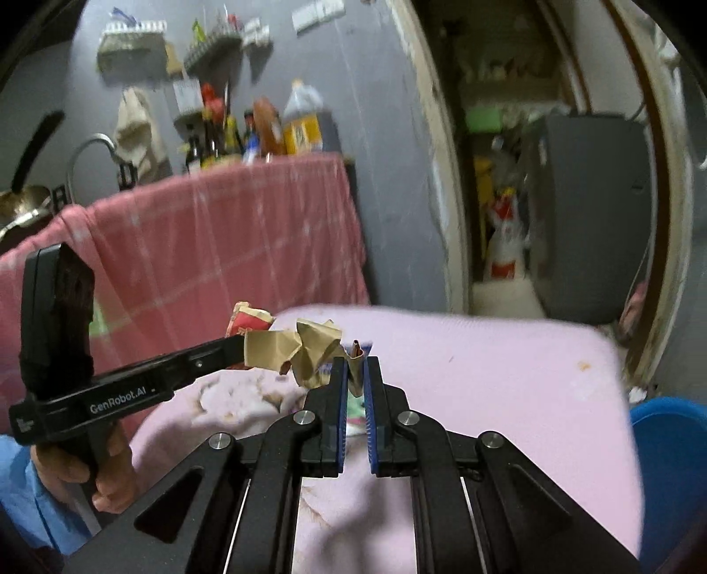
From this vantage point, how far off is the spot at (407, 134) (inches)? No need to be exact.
22 in, roughly.
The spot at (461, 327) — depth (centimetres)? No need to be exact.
The spot at (461, 327) sits about 29 cm away.
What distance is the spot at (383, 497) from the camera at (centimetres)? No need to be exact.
13 cm, roughly.
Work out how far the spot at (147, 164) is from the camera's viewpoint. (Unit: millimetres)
I'd estimate 574 mm.
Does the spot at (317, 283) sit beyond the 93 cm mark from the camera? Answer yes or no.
no
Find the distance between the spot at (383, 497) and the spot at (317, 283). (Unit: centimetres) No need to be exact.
45 cm or so.
